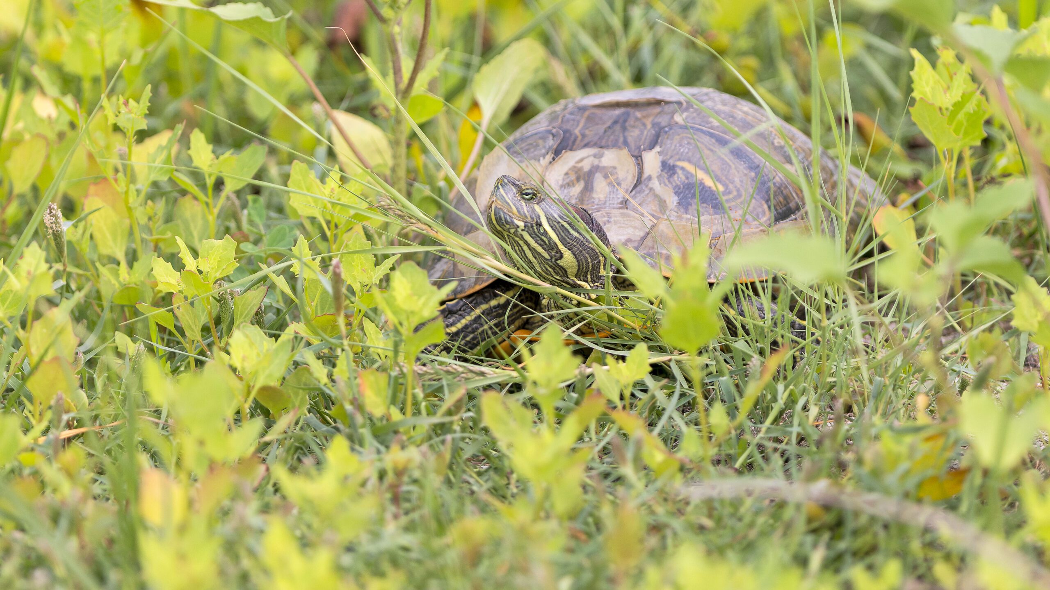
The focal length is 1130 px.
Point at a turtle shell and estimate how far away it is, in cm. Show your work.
Location: (656, 172)
Edge pixels: (458, 197), (874, 182)
Apparent span = sqrt((874 - 458)^2 + (197 - 182)^2) = 416 px
True span: about 19.0 cm
Distance = focal length * true span / apparent span = 1130 * 19.0 / 416 = 51.6 cm
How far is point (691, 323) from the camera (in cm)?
33.4
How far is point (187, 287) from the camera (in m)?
0.41
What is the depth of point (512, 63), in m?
0.56
